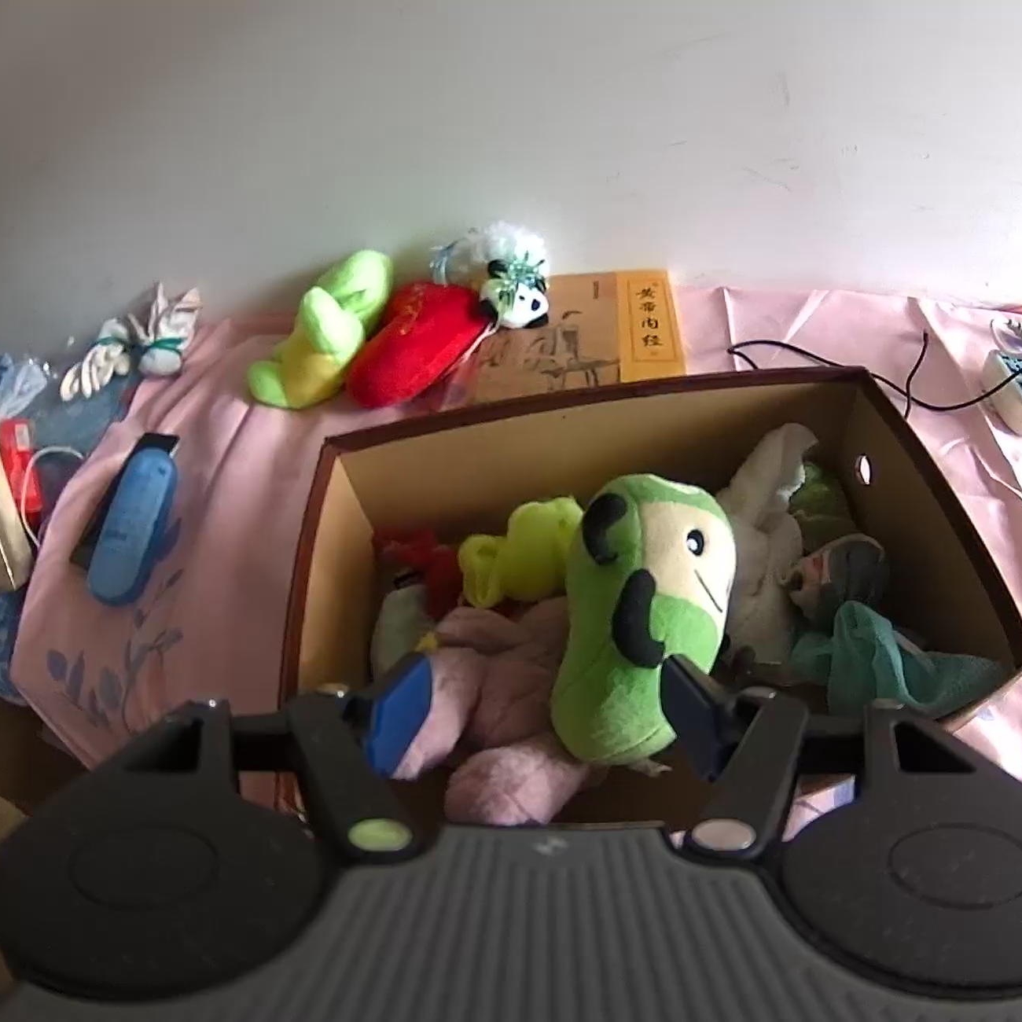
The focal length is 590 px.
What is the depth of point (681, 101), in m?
0.420
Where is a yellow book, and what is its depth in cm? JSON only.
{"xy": [598, 329], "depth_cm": 50.8}
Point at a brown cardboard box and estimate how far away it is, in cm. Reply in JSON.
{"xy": [598, 408], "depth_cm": 31.5}
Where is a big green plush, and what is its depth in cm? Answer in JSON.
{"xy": [637, 606], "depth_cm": 18.4}
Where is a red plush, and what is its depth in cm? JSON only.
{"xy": [419, 345], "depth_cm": 47.2}
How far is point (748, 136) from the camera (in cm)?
43.9
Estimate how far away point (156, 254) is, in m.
0.533
